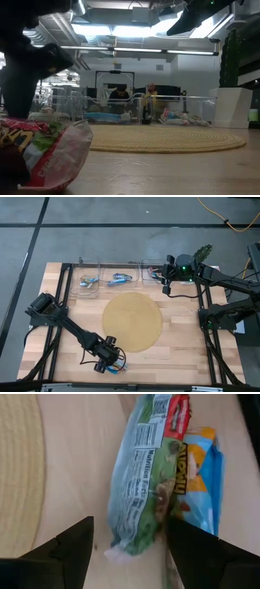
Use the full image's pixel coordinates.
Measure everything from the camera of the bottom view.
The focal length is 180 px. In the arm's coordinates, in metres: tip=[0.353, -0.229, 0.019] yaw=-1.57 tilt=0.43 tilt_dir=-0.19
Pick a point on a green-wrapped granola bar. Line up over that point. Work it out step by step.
Green-wrapped granola bar: at (142, 486)
Going straight down, the gripper lands at: (123, 523)
Error right in the picture ≈ 0.010 m
Error up in the picture ≈ 0.023 m
Picture right, in the arm's axes = (cos(yaw), sin(yaw)) = (cos(-1.57), sin(-1.57)) = (0.001, -1.000)
Picture up, in the arm's axes = (-sin(yaw), cos(yaw)) = (1.000, 0.001)
Move = error right * picture right + error up * picture up = 0.010 * (0.001, -1.000) + 0.023 * (1.000, 0.001) = (0.023, -0.010) m
Goal = tip + move = (0.353, -0.229) + (0.023, -0.010) = (0.376, -0.239) m
Distance to move = sqrt(0.023^2 + (-0.010)^2) = 0.025 m
Lined up before moving (within 0.02 m)? 0.025 >= 0.02, so no
